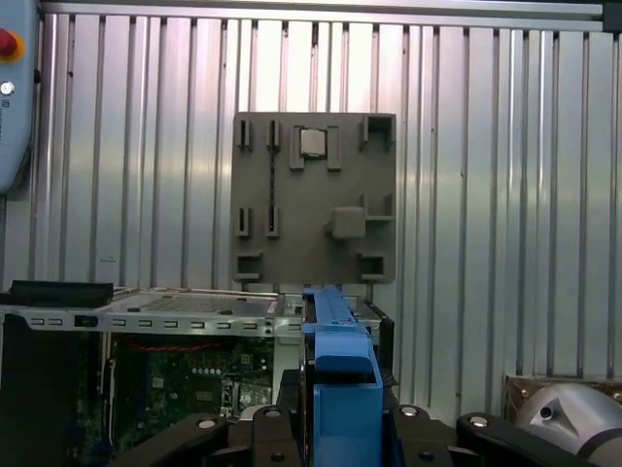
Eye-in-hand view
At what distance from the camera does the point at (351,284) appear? about 495 mm
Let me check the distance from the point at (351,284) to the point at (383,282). about 41 mm
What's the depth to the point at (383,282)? about 493 mm
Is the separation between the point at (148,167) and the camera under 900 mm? yes
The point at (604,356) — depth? about 496 mm
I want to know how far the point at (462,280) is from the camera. about 498 mm
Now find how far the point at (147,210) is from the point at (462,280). about 418 mm
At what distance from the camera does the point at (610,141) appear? about 502 mm
